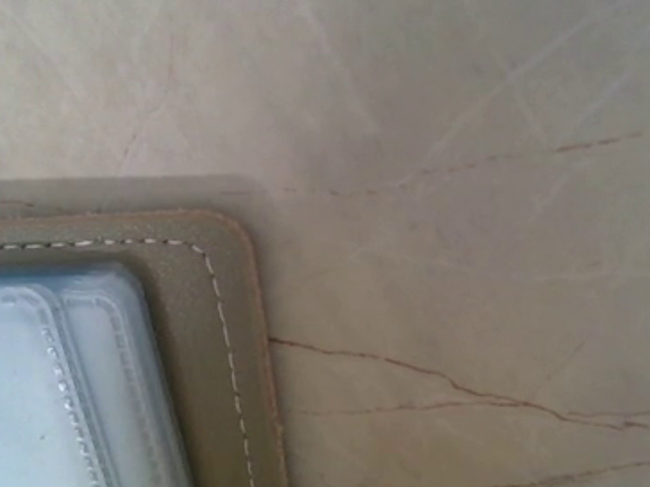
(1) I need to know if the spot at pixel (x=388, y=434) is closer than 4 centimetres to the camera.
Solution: No.
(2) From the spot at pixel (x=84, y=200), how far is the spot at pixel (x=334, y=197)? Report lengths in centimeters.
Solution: 2.9 centimetres.
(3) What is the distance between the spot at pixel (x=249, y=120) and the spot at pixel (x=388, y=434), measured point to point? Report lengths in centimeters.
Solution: 3.8 centimetres.
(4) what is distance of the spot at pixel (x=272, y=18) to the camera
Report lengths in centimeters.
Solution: 6.7 centimetres.
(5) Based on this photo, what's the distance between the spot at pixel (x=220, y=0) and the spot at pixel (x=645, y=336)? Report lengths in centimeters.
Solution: 5.2 centimetres.
